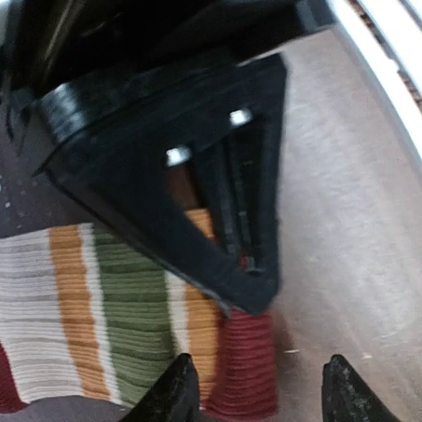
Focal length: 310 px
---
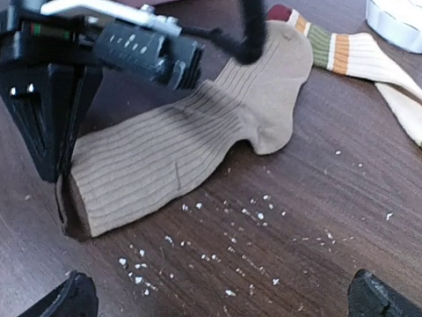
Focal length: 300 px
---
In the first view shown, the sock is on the left.
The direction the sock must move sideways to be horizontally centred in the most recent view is left.
